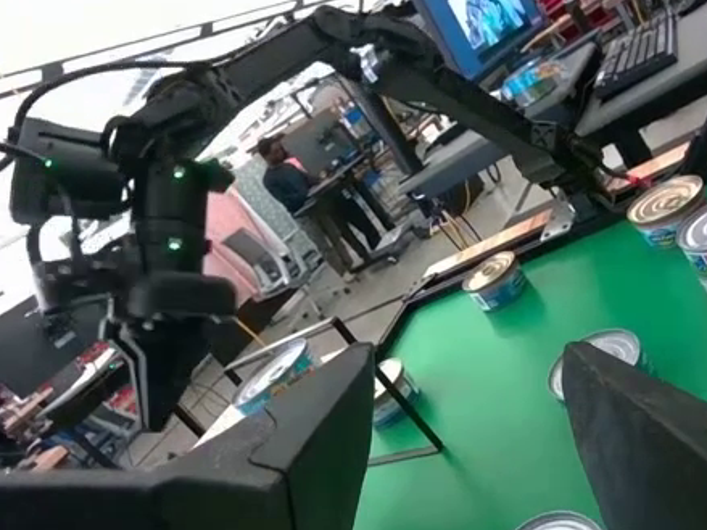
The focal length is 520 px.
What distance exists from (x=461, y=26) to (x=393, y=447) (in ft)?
2.799

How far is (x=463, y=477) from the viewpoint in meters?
0.468

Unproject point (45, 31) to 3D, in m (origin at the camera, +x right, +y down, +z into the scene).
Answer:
(-1.761, -1.353, 3.280)

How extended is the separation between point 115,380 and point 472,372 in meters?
3.105

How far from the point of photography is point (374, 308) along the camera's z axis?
12.895ft

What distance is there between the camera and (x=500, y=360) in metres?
0.593

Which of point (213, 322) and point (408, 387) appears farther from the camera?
point (408, 387)

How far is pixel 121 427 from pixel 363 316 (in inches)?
69.22

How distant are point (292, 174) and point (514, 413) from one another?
424.2 cm

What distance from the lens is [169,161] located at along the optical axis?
44.5 centimetres

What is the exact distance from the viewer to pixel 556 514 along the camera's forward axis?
321mm

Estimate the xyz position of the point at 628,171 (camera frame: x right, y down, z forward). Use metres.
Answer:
(0.425, -0.145, 0.758)

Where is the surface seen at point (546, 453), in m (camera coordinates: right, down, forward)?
(0.162, 0.158, 0.417)

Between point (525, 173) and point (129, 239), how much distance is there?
48.8 centimetres

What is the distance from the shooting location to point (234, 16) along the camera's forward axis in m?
3.995

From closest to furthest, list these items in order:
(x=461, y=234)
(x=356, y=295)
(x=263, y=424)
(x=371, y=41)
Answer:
(x=263, y=424)
(x=371, y=41)
(x=461, y=234)
(x=356, y=295)

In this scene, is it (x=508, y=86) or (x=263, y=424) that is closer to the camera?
(x=263, y=424)

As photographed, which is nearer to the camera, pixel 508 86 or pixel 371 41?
pixel 371 41

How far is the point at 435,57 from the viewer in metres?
0.573

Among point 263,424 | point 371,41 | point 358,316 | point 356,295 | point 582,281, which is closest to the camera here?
point 263,424

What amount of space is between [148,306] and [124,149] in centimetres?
14.7

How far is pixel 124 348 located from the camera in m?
0.420

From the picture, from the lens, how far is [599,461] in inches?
3.26
